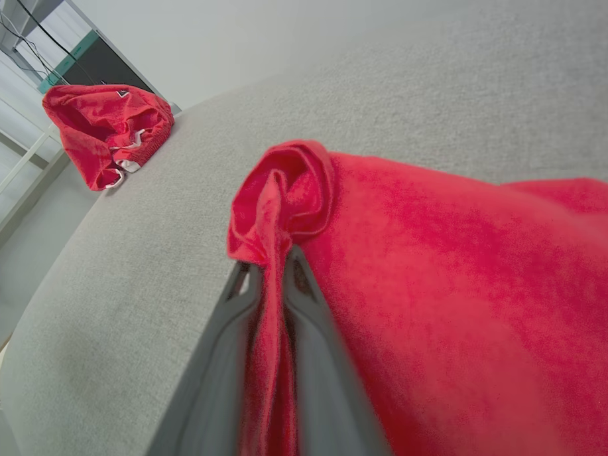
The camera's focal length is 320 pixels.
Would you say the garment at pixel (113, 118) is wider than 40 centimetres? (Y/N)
N
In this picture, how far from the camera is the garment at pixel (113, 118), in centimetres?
Its depth is about 45.2 centimetres.
